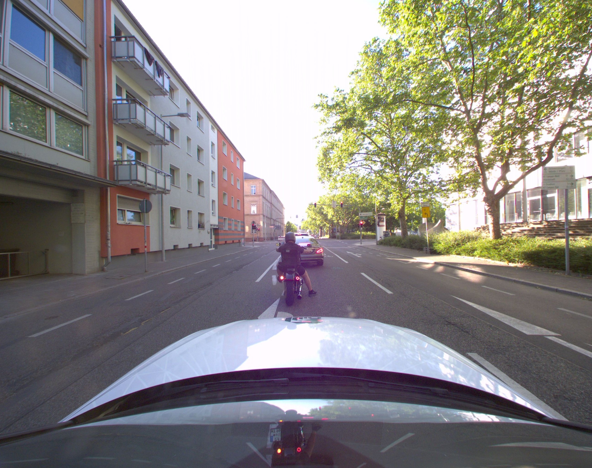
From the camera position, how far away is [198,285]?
7119 mm

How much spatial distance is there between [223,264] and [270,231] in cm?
4843

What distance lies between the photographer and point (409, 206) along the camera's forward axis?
21401 millimetres

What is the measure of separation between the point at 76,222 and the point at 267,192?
47390mm

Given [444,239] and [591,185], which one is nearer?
[444,239]

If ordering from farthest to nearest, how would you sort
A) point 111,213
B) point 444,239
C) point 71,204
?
point 444,239 → point 111,213 → point 71,204

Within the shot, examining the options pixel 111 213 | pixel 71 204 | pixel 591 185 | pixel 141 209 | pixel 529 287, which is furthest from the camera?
pixel 591 185

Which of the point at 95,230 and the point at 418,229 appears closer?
the point at 95,230

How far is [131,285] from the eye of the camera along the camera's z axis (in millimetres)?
7349

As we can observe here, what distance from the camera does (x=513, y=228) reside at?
1759cm

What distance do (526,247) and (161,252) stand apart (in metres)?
18.2

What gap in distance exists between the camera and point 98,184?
28.5ft

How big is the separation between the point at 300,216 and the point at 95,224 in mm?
43712

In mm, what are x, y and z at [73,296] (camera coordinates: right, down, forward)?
(-6330, 1747, 6185)

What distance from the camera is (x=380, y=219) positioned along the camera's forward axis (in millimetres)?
31810

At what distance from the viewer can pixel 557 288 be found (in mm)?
5933

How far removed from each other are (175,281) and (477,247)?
13946 millimetres

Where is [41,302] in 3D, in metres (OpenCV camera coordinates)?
(-6.58, 1.75, 5.63)

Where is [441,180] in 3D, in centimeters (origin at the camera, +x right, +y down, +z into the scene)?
(1138, -417, 1784)

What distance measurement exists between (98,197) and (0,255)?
3.70 m

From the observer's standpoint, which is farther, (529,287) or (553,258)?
(553,258)

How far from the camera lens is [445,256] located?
1290cm

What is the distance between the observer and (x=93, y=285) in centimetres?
733
